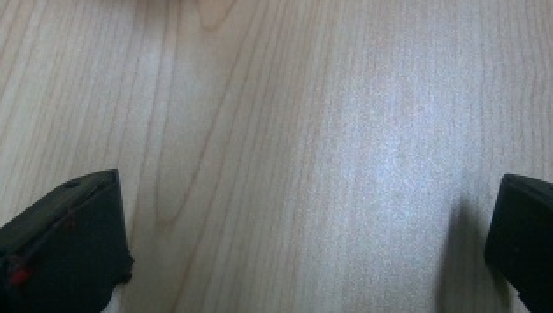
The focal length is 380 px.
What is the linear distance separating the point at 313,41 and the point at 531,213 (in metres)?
0.07

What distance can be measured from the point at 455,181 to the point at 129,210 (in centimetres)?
8.7

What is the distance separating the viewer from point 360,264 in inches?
3.73

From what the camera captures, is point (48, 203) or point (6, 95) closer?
point (48, 203)

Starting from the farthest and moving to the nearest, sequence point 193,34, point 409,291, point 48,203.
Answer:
1. point 193,34
2. point 409,291
3. point 48,203

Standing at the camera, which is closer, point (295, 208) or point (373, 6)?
point (295, 208)

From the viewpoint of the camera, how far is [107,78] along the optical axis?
0.11m

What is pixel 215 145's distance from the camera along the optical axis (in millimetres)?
104

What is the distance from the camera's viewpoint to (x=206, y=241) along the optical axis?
9.6cm

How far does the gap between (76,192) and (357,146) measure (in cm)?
6.9

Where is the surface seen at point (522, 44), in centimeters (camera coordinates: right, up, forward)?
(7.3, 3.3, 11.6)

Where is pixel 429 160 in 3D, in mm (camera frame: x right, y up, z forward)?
(41, -1, 104)

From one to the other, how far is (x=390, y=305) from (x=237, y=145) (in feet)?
0.18

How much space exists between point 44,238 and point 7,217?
49 mm

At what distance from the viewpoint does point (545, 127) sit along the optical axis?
10.8 cm

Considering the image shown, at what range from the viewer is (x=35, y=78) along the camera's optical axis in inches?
4.32

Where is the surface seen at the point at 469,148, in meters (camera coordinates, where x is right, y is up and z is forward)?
(0.053, 0.002, 0.105)

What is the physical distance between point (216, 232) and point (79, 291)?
0.04 metres

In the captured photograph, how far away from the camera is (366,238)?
0.318 feet

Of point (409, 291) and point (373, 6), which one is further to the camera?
point (373, 6)

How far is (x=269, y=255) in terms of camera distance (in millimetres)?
95

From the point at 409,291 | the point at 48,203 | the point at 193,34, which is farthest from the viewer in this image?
the point at 193,34

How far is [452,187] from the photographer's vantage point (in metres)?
0.10
